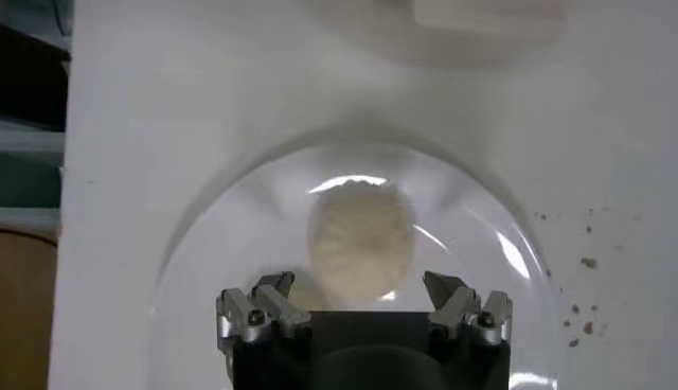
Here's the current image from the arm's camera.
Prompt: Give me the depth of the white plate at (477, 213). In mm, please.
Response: Roughly 278 mm

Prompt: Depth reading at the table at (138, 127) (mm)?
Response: Roughly 282 mm

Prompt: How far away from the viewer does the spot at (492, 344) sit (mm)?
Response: Roughly 143 mm

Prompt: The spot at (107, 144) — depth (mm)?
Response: Roughly 279 mm

